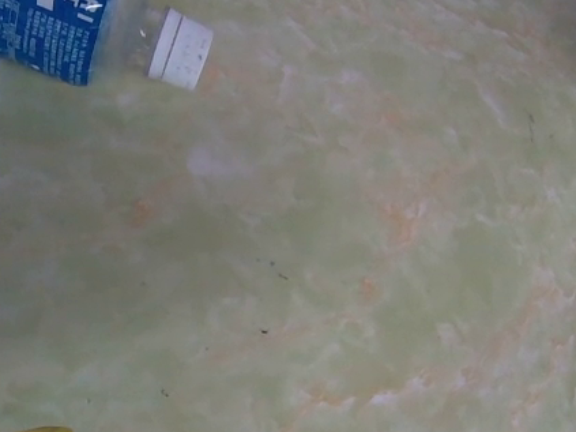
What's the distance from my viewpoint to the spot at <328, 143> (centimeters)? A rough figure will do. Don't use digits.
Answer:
thirty-one centimetres
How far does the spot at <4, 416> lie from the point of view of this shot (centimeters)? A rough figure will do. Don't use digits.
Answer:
twenty centimetres
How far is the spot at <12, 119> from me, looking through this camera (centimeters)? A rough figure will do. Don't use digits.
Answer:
twenty-five centimetres
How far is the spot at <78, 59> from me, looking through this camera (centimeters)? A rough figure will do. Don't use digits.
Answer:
twenty-three centimetres
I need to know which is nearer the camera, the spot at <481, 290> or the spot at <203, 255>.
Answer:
the spot at <203, 255>
